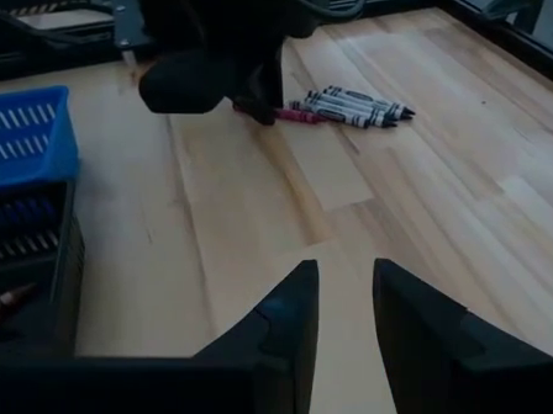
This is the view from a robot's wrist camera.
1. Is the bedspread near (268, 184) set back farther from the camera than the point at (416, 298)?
no bedspread visible
2. If I drew a straight line from the point at (444, 84) to the crayons near (358, 106), how long would it be?
10.7 centimeters
